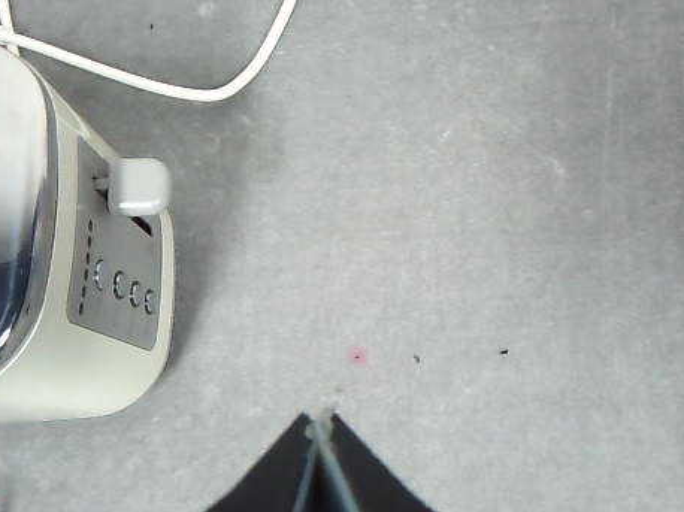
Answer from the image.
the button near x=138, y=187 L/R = left
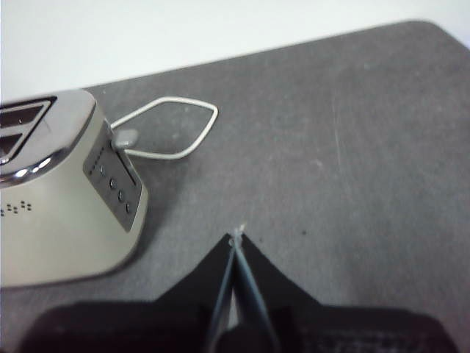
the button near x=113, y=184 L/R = left
